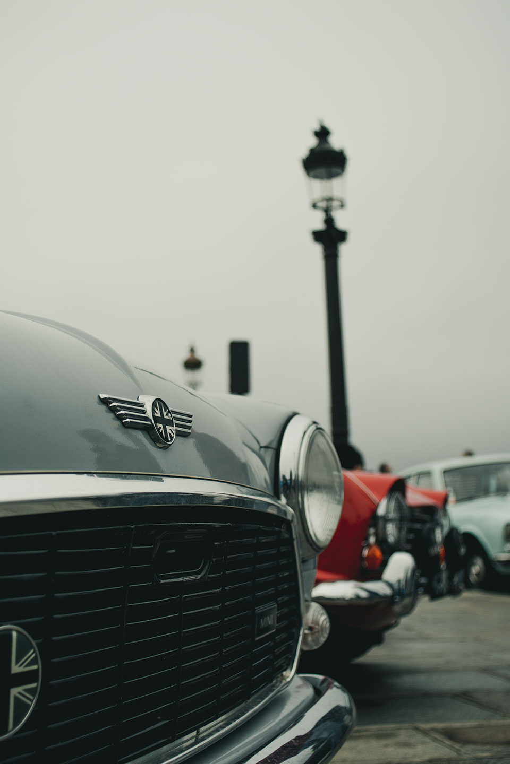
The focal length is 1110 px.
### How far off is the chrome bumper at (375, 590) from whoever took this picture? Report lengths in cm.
Around 341.2 cm.

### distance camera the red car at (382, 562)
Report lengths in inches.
Around 150.8 in.

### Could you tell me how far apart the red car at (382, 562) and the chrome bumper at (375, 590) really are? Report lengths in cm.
Around 42.4 cm.

